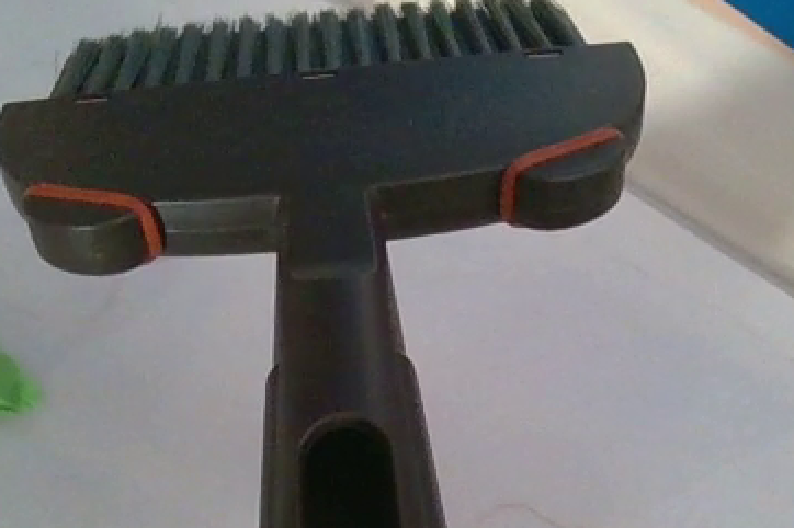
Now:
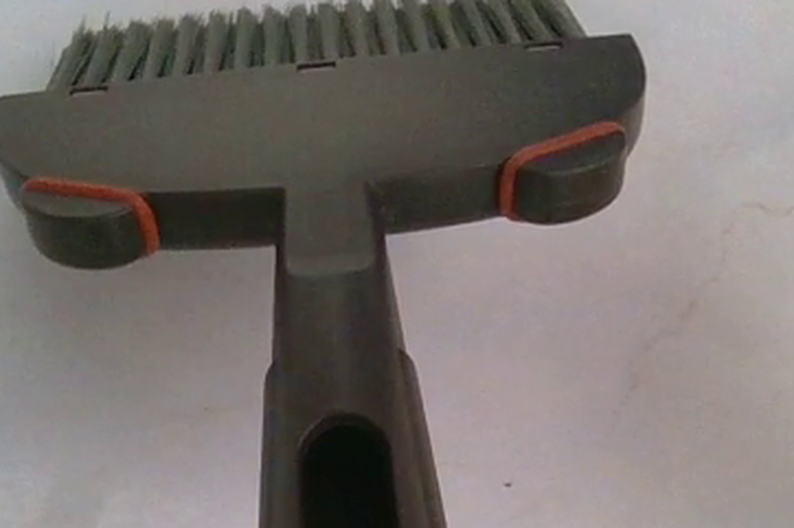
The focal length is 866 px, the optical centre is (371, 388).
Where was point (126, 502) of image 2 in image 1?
out of view
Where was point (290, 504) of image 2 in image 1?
on the gripper
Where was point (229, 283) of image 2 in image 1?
out of view
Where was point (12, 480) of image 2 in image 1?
out of view
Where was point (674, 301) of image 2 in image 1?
out of view
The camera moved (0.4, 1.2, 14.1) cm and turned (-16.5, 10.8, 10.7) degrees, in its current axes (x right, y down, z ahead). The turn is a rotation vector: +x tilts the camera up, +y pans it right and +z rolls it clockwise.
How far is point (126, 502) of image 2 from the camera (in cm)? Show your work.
In image 1: out of view, so can't triangulate
Estimated depth ≈ 22.8 cm
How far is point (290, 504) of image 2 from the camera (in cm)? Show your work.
In image 1: it moves with the camera, so can't triangulate
Estimated depth ≈ 10.2 cm
